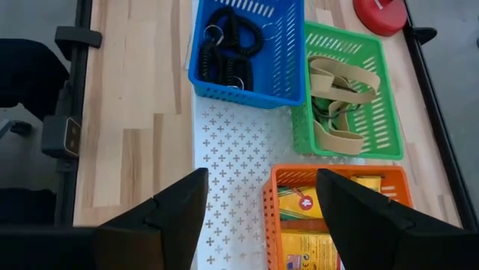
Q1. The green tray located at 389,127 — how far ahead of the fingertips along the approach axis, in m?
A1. 0.161 meters.

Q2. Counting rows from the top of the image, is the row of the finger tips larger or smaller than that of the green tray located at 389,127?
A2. Larger.

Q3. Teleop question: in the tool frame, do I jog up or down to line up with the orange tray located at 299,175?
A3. Down.

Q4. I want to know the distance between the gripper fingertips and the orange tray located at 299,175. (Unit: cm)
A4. 13.1 centimeters.

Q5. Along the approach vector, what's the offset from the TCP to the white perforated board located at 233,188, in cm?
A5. 11.9 centimeters.

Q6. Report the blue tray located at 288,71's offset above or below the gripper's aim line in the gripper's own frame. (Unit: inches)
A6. 1.1 inches up.

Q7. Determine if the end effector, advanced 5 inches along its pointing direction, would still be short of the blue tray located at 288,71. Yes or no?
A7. Yes.

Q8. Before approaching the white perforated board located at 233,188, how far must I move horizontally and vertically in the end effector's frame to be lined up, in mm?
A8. 18 millimeters to the left, then 82 millimeters down.

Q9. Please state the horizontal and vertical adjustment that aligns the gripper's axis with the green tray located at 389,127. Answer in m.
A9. 0.157 meters to the right, then 0.030 meters down.

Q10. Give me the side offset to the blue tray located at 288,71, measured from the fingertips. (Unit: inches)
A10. 1.7 inches to the right.

